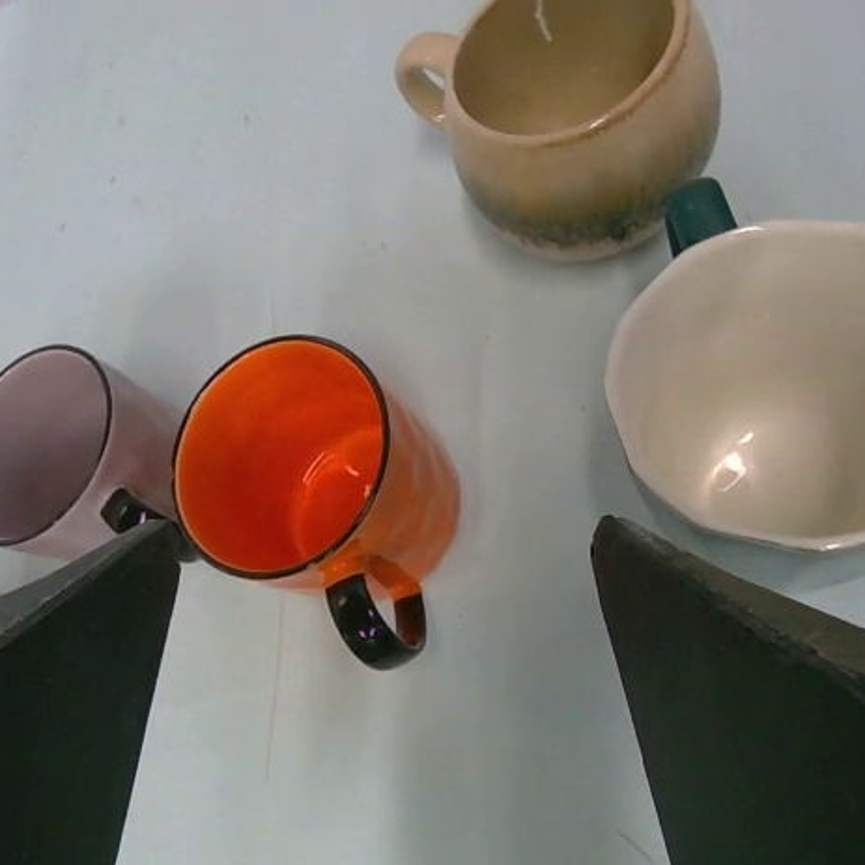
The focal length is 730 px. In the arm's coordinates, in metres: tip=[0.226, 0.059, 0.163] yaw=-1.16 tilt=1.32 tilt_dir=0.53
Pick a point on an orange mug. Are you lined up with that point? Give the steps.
Orange mug: pixel (312, 484)
Spot straight below the gripper: (550, 640)
Offset right in the image ≈ -0.098 m
Offset up in the image ≈ 0.073 m
Image right, in the arm's axes = (cos(yaw), sin(yaw)) = (cos(-1.16), sin(-1.16)) = (0.399, -0.917)
Image up, in the arm's axes = (-sin(yaw), cos(yaw)) = (0.917, 0.399)
Move = offset right * image right + offset up * image up = -0.098 * (0.399, -0.917) + 0.073 * (0.917, 0.399) = (0.028, 0.119) m
New position = tip + move = (0.226, 0.059) + (0.028, 0.119) = (0.254, 0.178) m
Length of the move = sqrt(0.028^2 + 0.119^2) = 0.122 m
Lined up (within 0.02 m)? 0.122 >= 0.02, so no
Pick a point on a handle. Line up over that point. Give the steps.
Handle: pixel (699, 213)
Spot straight below the gripper: (550, 640)
Offset right in the image ≈ 0.073 m
Offset up in the image ≈ 0.100 m
Image right, in the arm's axes = (cos(yaw), sin(yaw)) = (cos(-1.16), sin(-1.16)) = (0.399, -0.917)
Image up, in the arm's axes = (-sin(yaw), cos(yaw)) = (0.917, 0.399)
Move = offset right * image right + offset up * image up = 0.073 * (0.399, -0.917) + 0.100 * (0.917, 0.399) = (0.121, -0.027) m
New position = tip + move = (0.226, 0.059) + (0.121, -0.027) = (0.347, 0.032) m
Length of the move = sqrt(0.121^2 + (-0.027)^2) = 0.124 m
Lined up before the move (within 0.02 m)? 0.124 >= 0.02, so no
